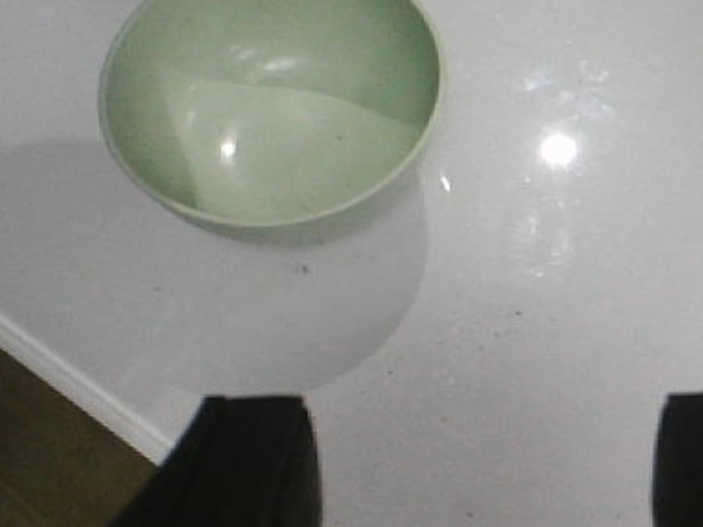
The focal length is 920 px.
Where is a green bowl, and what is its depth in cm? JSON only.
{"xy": [272, 85], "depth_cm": 41.9}
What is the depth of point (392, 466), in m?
0.350
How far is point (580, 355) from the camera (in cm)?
37.2
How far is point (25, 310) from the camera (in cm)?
37.7
